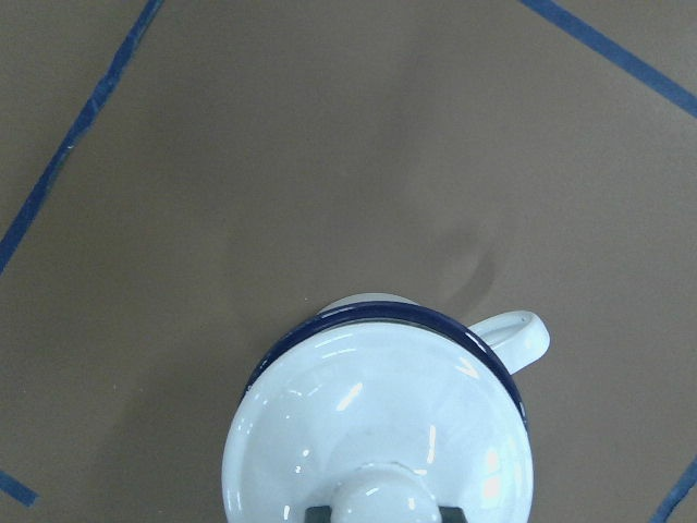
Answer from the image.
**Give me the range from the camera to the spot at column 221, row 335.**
28.2 centimeters

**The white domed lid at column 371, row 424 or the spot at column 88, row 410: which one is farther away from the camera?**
The spot at column 88, row 410

